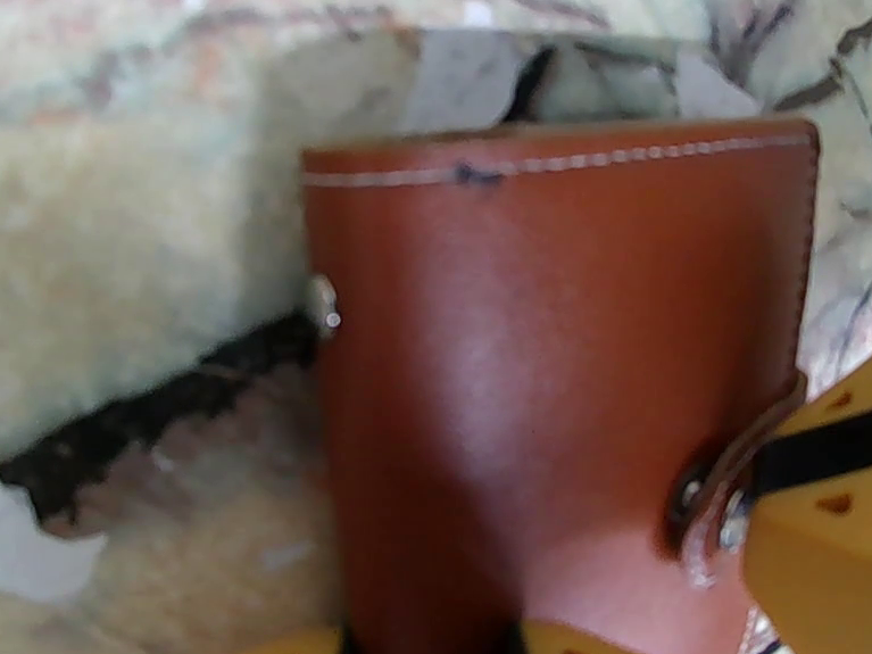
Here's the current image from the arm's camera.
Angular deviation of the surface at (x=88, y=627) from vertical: 90°
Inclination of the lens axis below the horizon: 55°
